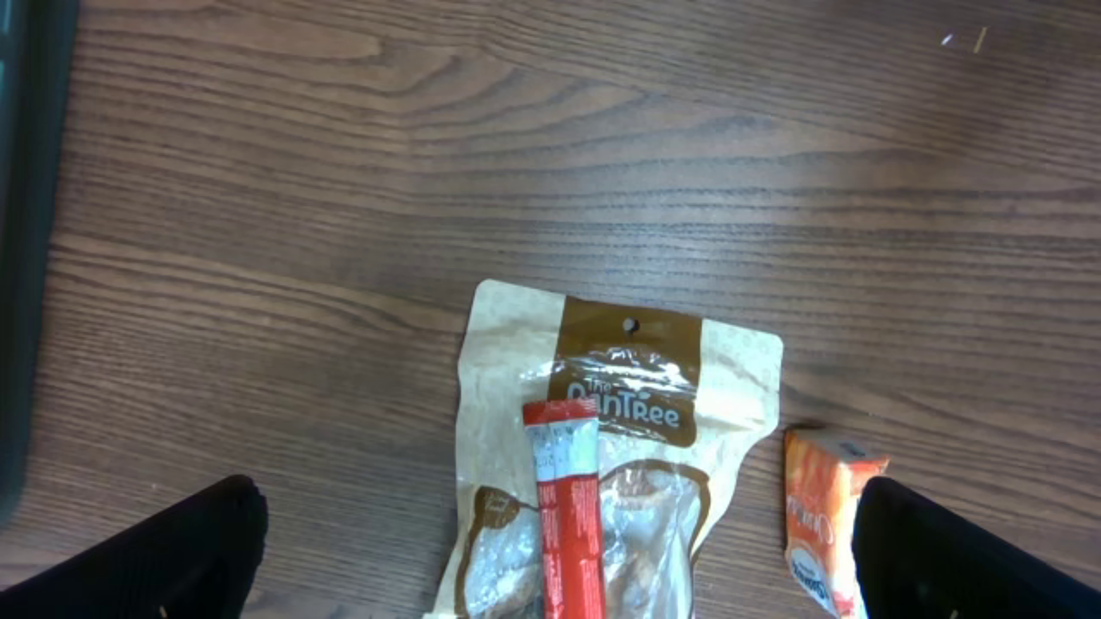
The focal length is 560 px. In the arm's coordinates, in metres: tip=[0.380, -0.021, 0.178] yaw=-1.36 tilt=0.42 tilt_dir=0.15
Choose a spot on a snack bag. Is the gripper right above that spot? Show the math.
Snack bag: pixel (675, 372)
Where the gripper would land: (541, 371)
Offset right in the image: about 0.063 m
Offset up in the image: about -0.001 m
Image right, in the arm's axes = (cos(yaw), sin(yaw)) = (cos(-1.36), sin(-1.36)) = (0.209, -0.978)
Image up, in the arm's axes = (-sin(yaw), cos(yaw)) = (0.978, 0.209)
Move = offset right * image right + offset up * image up = 0.063 * (0.209, -0.978) + (-0.001) * (0.978, 0.209) = (0.012, -0.062) m
New position = tip + move = (0.380, -0.021) + (0.012, -0.062) = (0.392, -0.083) m
Length of the move = sqrt(0.012^2 + (-0.062)^2) = 0.063 m
Lined up (within 0.02 m)? 0.063 >= 0.02, so no
